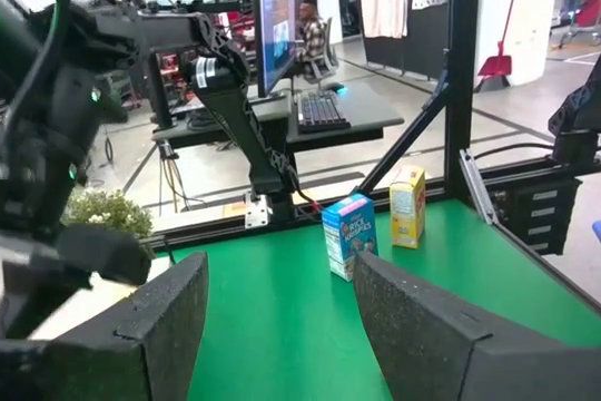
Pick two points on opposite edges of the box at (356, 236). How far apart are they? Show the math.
True size ~ 8.2 cm
Opposite edges: (326, 241), (375, 234)
Apparent size = sqrt((375 - 326)**2 + (241 - 234)**2) = 49 px
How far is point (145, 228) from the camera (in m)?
0.551
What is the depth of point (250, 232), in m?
0.776
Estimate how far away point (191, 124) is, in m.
1.181
